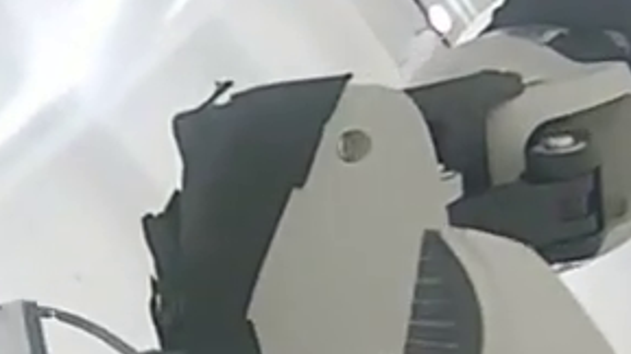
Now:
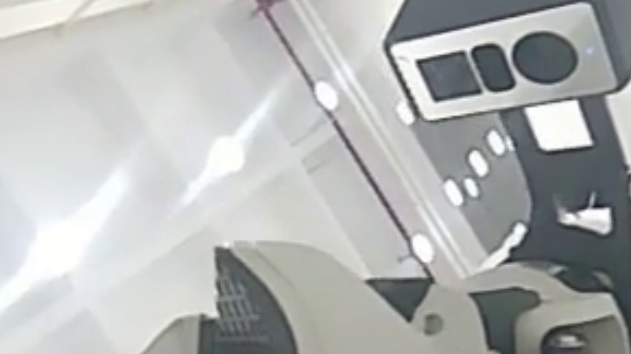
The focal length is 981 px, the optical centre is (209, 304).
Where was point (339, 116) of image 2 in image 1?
out of view
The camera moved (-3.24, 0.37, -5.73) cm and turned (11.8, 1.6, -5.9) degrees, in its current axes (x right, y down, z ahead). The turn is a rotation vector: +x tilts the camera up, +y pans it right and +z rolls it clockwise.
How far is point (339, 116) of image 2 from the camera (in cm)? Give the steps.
Match in image 1: out of view, so can't triangulate
Depth ≈ 812.2 cm
